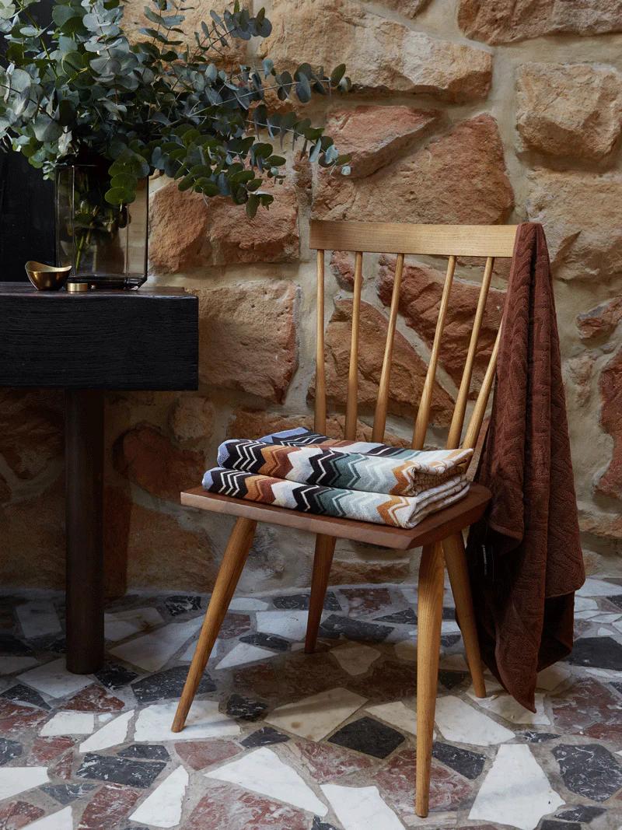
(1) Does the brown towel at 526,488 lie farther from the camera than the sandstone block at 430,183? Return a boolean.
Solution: False
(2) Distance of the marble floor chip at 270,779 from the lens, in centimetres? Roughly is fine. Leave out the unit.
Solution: 181
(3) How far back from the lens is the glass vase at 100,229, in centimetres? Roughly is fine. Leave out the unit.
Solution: 204
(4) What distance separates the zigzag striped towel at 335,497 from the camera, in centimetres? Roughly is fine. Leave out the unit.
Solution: 179
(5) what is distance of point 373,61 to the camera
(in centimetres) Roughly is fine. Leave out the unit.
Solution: 226
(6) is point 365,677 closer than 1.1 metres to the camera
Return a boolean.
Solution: False
